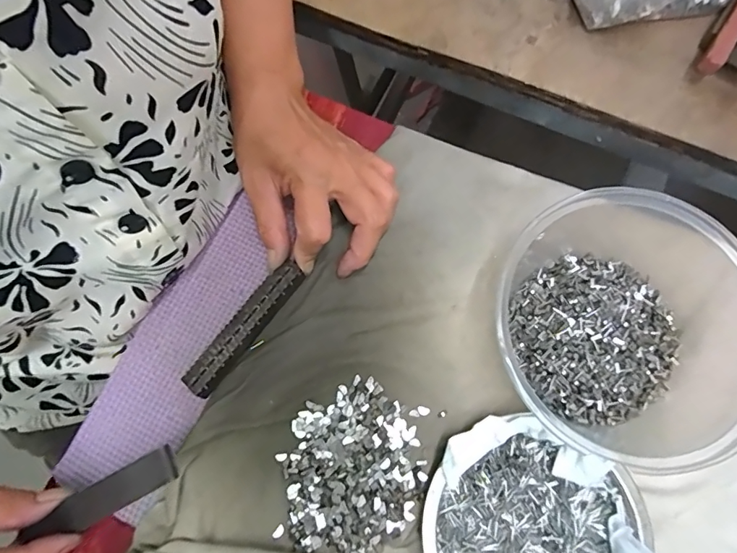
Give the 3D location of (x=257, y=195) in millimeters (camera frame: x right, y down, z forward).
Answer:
(-69, -50, 287)

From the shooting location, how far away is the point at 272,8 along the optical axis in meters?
0.295

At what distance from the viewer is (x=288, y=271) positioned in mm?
295

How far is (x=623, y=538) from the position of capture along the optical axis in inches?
9.21

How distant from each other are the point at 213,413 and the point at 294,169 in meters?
0.152

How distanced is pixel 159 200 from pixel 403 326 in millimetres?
159

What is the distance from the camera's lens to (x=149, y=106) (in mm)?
199

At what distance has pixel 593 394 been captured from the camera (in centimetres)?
25.9

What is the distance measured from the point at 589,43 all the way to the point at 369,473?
325mm

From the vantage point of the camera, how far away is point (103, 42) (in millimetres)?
171

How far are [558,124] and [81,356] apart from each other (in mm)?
388

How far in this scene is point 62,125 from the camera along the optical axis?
0.579 feet

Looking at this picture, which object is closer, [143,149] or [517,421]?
[143,149]

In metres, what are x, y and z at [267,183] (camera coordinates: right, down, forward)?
(-0.061, -0.057, 0.282)

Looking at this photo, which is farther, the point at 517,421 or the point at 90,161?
the point at 517,421

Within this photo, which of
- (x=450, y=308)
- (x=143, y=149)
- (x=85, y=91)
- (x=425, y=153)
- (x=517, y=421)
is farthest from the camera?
(x=425, y=153)

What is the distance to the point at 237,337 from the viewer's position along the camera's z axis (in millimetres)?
284

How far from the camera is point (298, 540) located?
10.20 inches

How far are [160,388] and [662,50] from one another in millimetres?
413

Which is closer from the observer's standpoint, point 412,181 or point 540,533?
point 540,533

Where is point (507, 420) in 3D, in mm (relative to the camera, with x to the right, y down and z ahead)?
(80, 82, 253)

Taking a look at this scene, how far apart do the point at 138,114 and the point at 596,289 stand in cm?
26.3

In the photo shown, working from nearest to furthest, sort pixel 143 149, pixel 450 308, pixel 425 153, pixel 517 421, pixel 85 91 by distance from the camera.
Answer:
pixel 85 91, pixel 143 149, pixel 517 421, pixel 450 308, pixel 425 153
